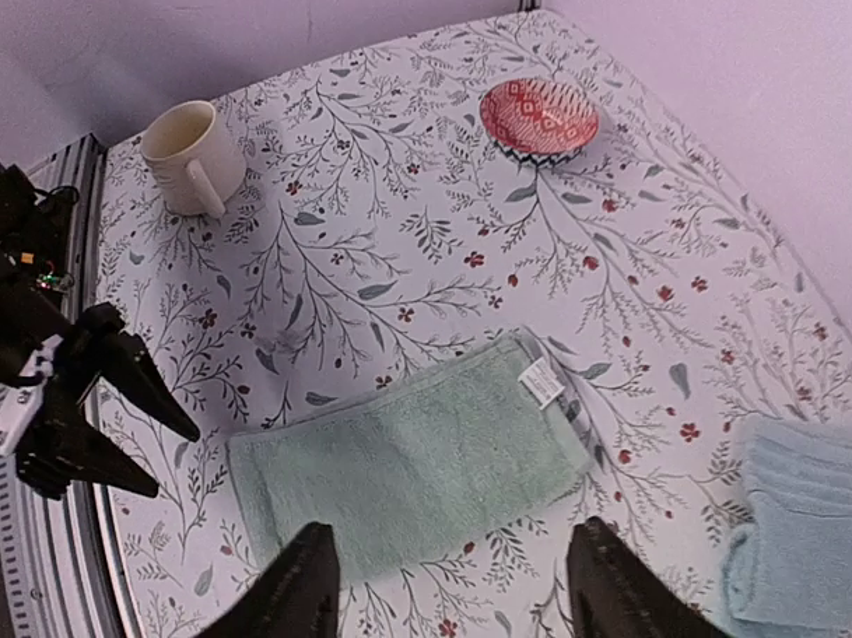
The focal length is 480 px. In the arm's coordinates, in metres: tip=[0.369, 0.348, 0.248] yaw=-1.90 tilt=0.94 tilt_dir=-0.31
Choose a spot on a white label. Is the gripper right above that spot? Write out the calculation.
White label: at (539, 378)
Where the gripper would land: (464, 539)
Gap right in the image ≈ 0.062 m
Gap up in the image ≈ 0.121 m
Image right, in the arm's axes = (cos(yaw), sin(yaw)) = (cos(-1.90), sin(-1.90)) = (-0.323, -0.946)
Image up, in the arm's axes = (-sin(yaw), cos(yaw)) = (0.946, -0.323)
Move = gap right × image right + gap up × image up = 0.062 × (-0.323, -0.946) + 0.121 × (0.946, -0.323) = (0.094, -0.098) m
New position = tip + move = (0.369, 0.348) + (0.094, -0.098) = (0.463, 0.250) m
Length of the move = √(0.094² + (-0.098)²) = 0.136 m
Lined up (within 0.02 m)? 0.136 ≥ 0.02, so no
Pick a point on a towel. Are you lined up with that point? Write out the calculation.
Towel: at (424, 463)
Where the gripper would land: (464, 539)
Gap right in the image ≈ -0.027 m
Gap up in the image ≈ 0.057 m
Image right, in the arm's axes = (cos(yaw), sin(yaw)) = (cos(-1.90), sin(-1.90)) = (-0.323, -0.946)
Image up, in the arm's axes = (-sin(yaw), cos(yaw)) = (0.946, -0.323)
Move = gap right × image right + gap up × image up = -0.027 × (-0.323, -0.946) + 0.057 × (0.946, -0.323) = (0.063, 0.007) m
New position = tip + move = (0.369, 0.348) + (0.063, 0.007) = (0.432, 0.355) m
Length of the move = √(0.063² + 0.007²) = 0.063 m
Lined up (within 0.02 m)? 0.063 ≥ 0.02, so no
